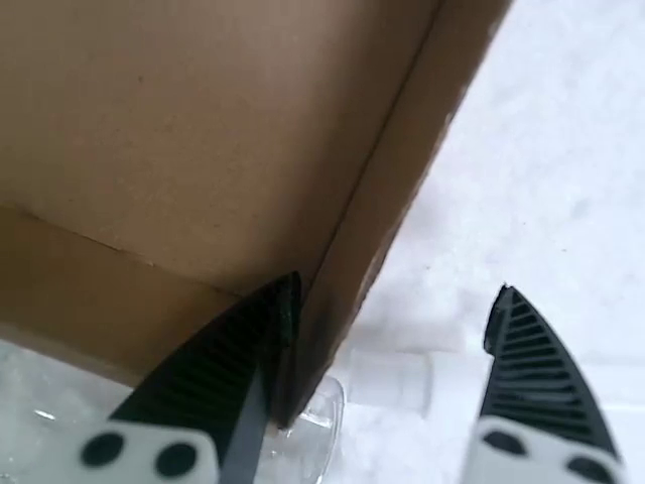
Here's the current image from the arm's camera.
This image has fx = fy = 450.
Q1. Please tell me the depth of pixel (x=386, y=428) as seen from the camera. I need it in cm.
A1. about 16 centimetres

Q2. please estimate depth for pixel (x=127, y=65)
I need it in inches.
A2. about 5 inches

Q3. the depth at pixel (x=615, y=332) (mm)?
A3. about 152 millimetres

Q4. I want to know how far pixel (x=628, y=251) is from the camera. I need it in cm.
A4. about 14 centimetres

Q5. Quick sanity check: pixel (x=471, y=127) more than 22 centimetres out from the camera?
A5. no

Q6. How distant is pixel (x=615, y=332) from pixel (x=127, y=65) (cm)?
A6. about 17 centimetres

